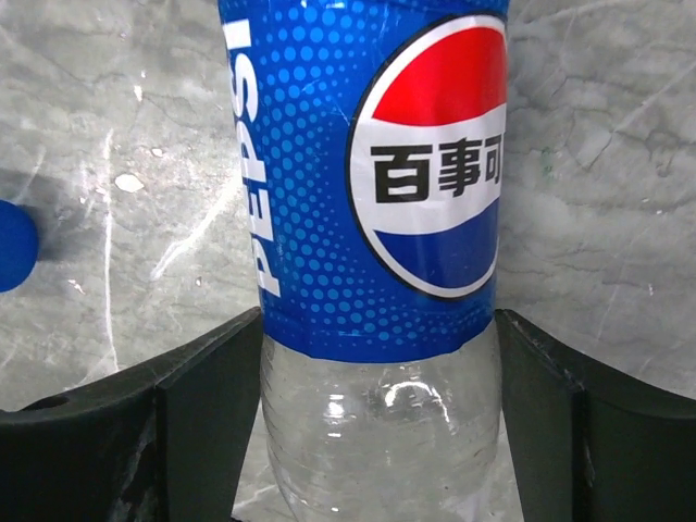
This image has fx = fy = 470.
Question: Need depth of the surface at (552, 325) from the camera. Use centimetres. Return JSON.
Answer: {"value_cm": 14.7}

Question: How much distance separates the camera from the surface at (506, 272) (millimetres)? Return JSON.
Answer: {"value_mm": 143}

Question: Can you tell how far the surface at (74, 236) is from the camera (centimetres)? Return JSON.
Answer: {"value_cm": 16.8}

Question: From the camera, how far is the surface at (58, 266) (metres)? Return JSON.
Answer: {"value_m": 0.175}

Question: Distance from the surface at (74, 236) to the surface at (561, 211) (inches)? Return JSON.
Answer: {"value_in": 6.2}

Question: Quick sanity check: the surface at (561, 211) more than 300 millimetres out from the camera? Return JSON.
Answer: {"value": false}

